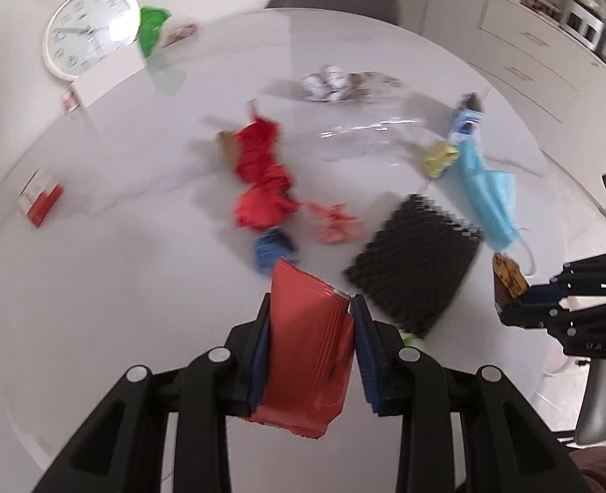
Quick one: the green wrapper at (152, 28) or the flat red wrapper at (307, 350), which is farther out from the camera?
The green wrapper.
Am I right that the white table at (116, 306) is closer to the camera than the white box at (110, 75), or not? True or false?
True.
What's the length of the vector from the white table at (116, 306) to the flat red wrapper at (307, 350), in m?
Approximately 0.250 m.
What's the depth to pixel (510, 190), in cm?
Approximately 27.0 cm.
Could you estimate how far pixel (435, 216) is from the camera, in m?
Approximately 0.261 m.
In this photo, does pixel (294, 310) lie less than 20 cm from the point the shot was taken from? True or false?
True.
